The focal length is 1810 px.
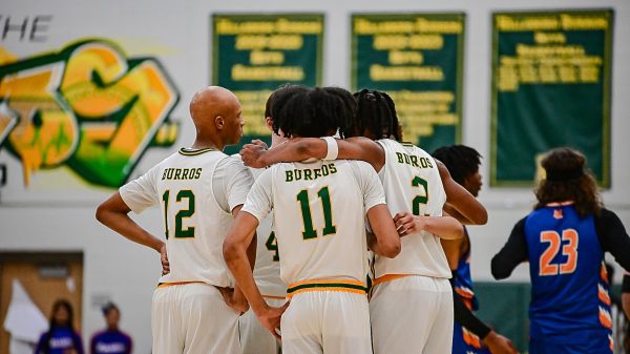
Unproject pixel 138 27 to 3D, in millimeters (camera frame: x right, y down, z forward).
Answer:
(-2462, -2075, 25227)

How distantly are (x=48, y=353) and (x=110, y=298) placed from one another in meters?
1.12

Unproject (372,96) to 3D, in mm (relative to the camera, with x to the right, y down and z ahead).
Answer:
(282, -398, 8927)

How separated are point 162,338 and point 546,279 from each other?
10.0ft

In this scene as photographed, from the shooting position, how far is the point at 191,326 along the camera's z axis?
29.8ft

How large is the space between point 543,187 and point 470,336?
1.18 m

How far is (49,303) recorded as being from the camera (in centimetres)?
2565

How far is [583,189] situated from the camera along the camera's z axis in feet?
37.1

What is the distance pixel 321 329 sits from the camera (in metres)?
7.89

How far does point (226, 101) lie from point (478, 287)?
1402 cm

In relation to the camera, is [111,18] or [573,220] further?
[111,18]

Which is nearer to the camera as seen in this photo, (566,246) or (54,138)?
(566,246)

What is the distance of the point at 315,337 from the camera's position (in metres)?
7.93

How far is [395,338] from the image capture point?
327 inches

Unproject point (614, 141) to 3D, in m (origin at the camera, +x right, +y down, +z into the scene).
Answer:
(3.91, -0.47, 23.66)

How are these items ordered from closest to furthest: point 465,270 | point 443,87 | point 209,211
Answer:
1. point 209,211
2. point 465,270
3. point 443,87

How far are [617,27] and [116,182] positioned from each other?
7.12 m

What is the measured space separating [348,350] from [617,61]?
16.4m

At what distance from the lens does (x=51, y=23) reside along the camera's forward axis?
83.9 feet

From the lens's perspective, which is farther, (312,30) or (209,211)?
(312,30)

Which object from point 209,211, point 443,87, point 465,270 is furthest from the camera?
point 443,87

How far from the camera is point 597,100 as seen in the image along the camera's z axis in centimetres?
2369

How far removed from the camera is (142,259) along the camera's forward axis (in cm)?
2479
